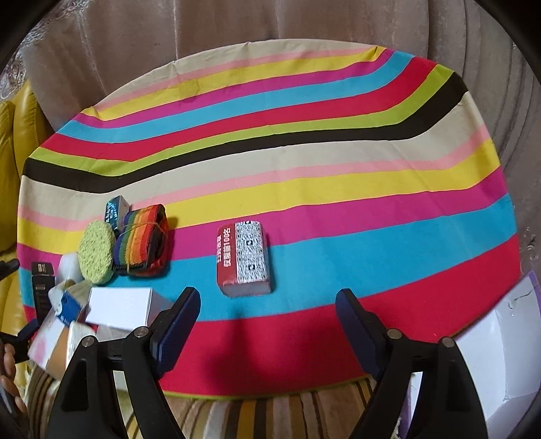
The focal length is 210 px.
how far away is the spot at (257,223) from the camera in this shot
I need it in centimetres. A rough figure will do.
18 cm

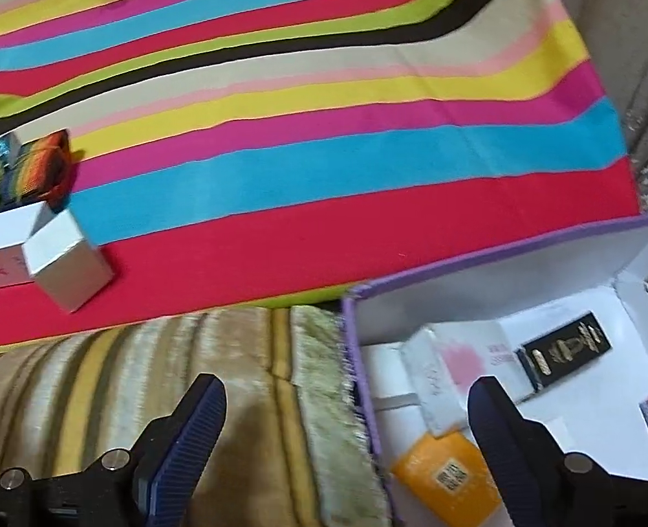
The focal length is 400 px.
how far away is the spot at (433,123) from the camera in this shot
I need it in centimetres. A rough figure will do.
31 cm

